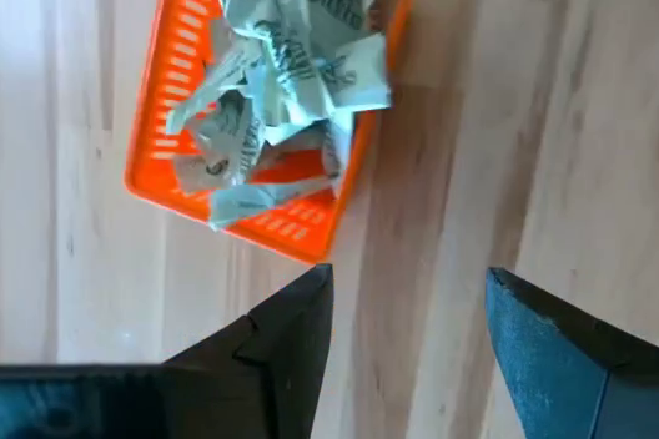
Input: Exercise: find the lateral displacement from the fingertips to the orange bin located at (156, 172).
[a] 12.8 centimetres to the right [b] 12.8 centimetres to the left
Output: [b] 12.8 centimetres to the left
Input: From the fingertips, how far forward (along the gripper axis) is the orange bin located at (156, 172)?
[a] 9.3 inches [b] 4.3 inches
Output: [b] 4.3 inches
